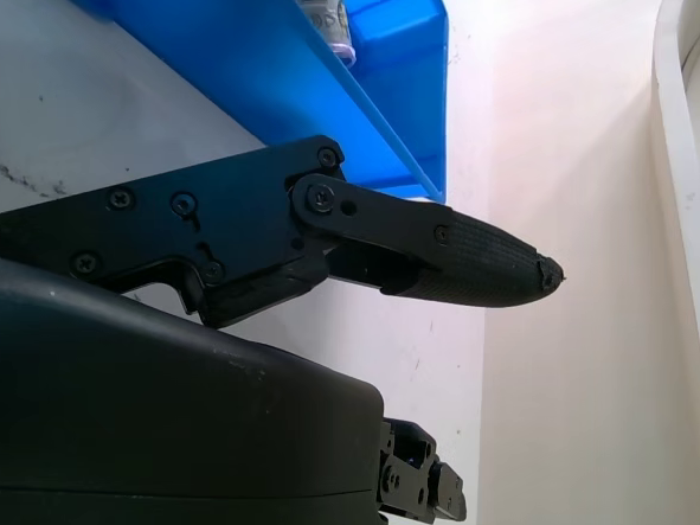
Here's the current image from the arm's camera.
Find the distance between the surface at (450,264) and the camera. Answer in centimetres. 9.2
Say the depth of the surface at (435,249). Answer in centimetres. 9.0
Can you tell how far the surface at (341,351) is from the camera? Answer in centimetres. 29.1
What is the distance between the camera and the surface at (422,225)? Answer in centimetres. 9.0
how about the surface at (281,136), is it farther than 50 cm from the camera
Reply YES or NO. NO
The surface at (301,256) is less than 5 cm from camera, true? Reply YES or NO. NO
